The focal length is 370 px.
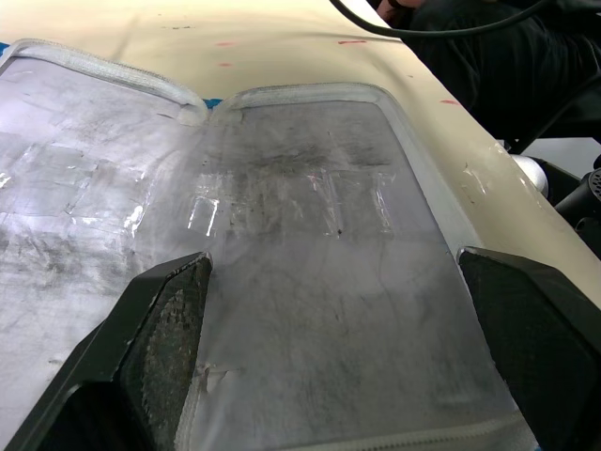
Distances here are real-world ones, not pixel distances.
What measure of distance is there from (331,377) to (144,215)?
0.07 m

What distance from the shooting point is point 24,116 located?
130 millimetres

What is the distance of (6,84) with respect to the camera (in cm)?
13.5

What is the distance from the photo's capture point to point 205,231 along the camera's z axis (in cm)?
11.0

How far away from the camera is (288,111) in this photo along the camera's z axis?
0.530 feet

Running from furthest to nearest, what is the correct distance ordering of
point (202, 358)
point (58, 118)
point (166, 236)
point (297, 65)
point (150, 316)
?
point (297, 65) > point (58, 118) > point (166, 236) > point (202, 358) > point (150, 316)

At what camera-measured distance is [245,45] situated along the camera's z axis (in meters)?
0.24

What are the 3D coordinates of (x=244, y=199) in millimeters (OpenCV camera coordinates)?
(-18, -8, 119)

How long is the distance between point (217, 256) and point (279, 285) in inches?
0.79

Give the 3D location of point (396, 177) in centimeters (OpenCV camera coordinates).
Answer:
(3.3, -1.7, 13.0)

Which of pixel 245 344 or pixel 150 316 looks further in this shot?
pixel 245 344

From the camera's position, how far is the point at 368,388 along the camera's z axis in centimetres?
8.0

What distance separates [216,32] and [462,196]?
8.39 inches

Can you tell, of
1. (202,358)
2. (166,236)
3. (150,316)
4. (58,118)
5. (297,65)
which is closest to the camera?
(150,316)

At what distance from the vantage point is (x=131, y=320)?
62 millimetres

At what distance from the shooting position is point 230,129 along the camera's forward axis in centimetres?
15.0

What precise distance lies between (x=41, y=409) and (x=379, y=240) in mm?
85

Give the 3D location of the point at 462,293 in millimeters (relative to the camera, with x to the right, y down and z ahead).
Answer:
(41, 18, 95)

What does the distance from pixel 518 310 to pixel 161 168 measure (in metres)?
0.11

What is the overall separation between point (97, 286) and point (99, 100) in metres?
0.09

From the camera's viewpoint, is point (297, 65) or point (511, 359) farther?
point (297, 65)

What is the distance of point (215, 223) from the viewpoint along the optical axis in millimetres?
112

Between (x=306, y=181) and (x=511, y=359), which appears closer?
(x=511, y=359)
